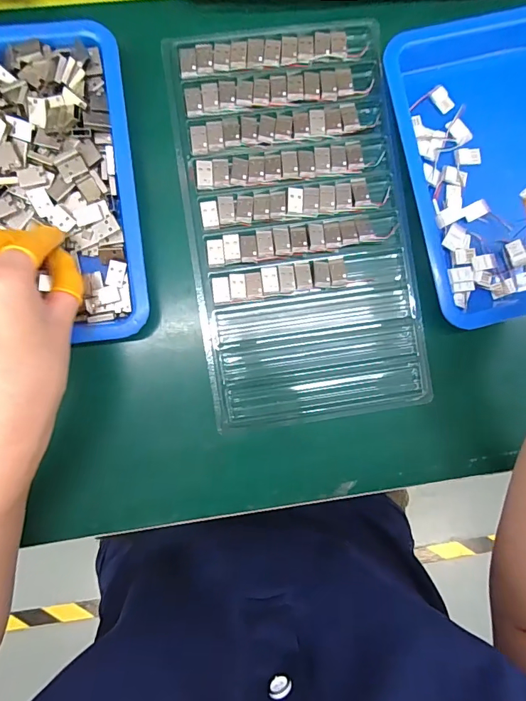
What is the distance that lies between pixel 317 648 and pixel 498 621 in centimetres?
20.7

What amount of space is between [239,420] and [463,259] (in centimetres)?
21.1

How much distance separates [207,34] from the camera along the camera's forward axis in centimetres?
30.9

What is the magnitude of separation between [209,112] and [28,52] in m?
0.126

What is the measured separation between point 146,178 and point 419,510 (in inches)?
43.25

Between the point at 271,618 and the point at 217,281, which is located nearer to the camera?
the point at 271,618

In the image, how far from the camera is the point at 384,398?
1.062ft

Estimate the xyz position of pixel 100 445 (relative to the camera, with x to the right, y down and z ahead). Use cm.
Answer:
(-12.7, 7.4, 32.8)

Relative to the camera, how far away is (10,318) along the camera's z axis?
0.700 ft

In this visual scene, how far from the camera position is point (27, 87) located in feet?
0.927

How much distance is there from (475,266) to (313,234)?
0.415ft

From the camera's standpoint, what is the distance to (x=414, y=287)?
31.7 cm

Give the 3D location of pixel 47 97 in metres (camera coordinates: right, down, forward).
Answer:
(-0.146, -0.172, 0.283)

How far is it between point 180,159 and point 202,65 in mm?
70

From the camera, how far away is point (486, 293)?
32.4 centimetres

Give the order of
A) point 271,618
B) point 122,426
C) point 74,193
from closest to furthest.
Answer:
point 271,618, point 74,193, point 122,426

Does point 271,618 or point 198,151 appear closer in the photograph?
point 271,618

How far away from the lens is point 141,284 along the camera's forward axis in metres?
0.287

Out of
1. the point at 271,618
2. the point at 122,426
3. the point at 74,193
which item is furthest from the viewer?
the point at 122,426

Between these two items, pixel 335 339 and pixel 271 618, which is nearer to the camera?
pixel 271 618

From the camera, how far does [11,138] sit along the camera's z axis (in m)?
0.286

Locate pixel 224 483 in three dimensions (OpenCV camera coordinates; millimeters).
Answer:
(-29, 101, 317)

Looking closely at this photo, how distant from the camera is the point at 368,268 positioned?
1.043ft
